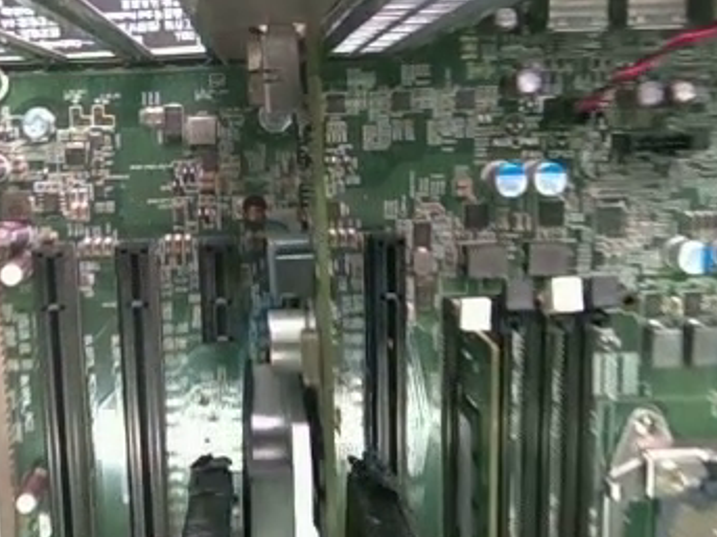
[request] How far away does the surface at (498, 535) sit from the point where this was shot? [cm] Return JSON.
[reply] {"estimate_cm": 22.3}
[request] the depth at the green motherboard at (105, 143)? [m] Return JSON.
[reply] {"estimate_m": 0.195}
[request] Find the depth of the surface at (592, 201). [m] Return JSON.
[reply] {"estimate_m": 0.214}
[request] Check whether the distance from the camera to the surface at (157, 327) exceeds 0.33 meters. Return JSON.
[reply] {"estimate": false}
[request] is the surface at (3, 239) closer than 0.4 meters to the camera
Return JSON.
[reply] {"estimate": true}
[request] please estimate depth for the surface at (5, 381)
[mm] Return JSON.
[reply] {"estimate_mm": 200}
